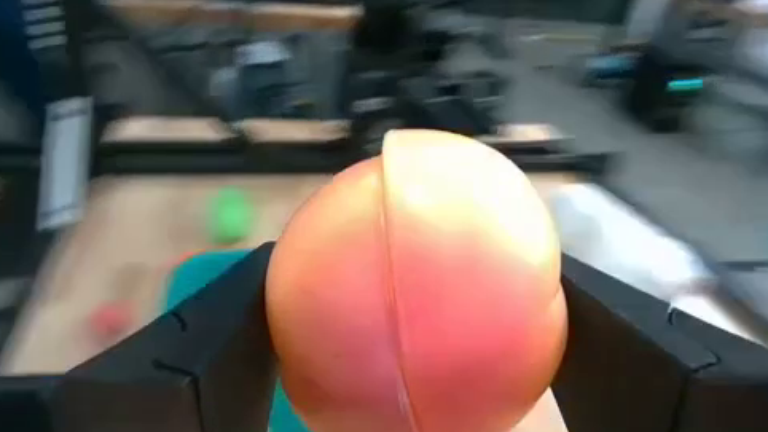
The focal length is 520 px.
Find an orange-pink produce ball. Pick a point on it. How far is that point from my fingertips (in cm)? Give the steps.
Where the fingertips would meet: at (420, 267), depth ≈ 10.9 cm
Orange-pink produce ball: at (415, 303), depth ≈ 7.4 cm
Ahead = object depth − fingertip depth = 7.4 − 10.9 = -3.5 cm
Right of the fingertips ≈ -0.4 cm
Down from the fingertips ≈ -0.1 cm
Straight-line distance = √(ahead² + right² + down²) = √((-3.5)² + (-0.4)² + (-0.1)²) = 3.5 cm
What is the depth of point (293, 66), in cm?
291.1
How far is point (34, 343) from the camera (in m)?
0.437
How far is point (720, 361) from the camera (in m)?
0.062
